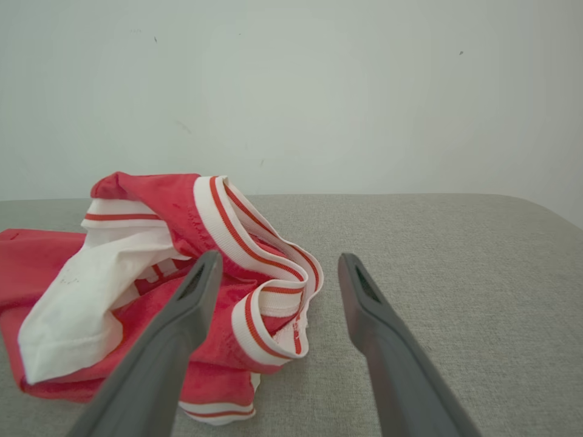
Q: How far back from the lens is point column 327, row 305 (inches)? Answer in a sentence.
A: The camera is separated from point column 327, row 305 by 9.4 inches.
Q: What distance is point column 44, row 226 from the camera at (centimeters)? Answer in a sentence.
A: From where the picture was taken, point column 44, row 226 is about 37.3 centimeters away.
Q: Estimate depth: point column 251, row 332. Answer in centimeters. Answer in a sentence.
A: The distance between the lens and point column 251, row 332 is 14.2 centimeters.
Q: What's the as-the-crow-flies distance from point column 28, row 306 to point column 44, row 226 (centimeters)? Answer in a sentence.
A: From point column 28, row 306 to point column 44, row 226 it is 21.9 centimeters.
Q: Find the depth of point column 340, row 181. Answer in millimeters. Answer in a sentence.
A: The estimated depth of point column 340, row 181 from the camera is 660 millimeters.
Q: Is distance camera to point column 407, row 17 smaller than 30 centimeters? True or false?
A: false
